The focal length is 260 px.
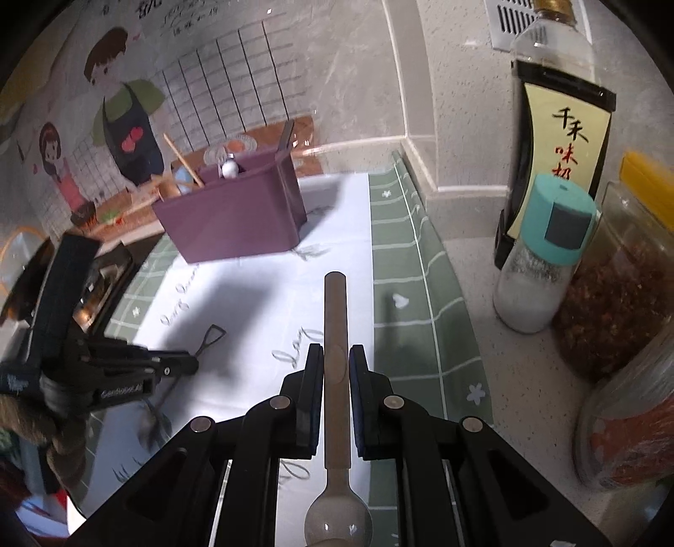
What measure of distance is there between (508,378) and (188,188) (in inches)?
16.16

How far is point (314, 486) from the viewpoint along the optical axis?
13.2cm

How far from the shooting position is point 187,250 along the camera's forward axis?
1.021 ft

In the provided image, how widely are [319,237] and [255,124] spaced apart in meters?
0.256

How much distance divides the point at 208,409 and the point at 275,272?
15.9cm

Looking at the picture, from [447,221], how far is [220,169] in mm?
286

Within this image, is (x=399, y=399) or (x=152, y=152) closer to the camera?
(x=399, y=399)

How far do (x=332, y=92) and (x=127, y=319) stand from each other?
1.509 feet

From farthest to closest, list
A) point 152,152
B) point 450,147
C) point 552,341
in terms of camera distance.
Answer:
point 152,152
point 450,147
point 552,341

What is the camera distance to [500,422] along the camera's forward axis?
13.4 cm

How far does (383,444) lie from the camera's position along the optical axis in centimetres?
6.3

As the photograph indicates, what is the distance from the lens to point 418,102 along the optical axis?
0.762 feet

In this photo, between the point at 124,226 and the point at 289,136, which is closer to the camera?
the point at 289,136

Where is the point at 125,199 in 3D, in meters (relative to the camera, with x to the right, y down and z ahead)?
(-0.540, -0.223, 0.473)

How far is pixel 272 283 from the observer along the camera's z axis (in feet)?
0.885

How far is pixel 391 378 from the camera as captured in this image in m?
0.177

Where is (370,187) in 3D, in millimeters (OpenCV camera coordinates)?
(52, -151, 372)

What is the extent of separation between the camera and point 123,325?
0.274 meters

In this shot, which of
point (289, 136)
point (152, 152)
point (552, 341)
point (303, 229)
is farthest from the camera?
point (152, 152)

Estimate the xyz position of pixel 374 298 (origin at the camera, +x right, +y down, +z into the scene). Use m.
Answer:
(0.034, 0.011, 0.230)

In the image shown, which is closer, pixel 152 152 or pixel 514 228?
pixel 514 228

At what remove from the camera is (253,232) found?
0.917 ft

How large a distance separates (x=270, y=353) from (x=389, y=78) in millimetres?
407
